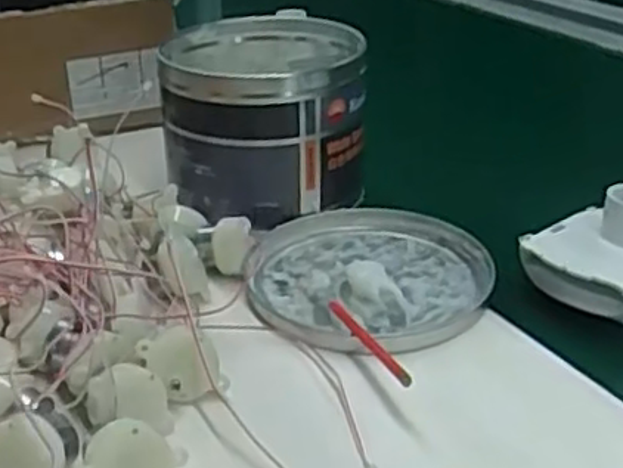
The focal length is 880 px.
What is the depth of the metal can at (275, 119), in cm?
56.5
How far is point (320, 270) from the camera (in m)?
0.471
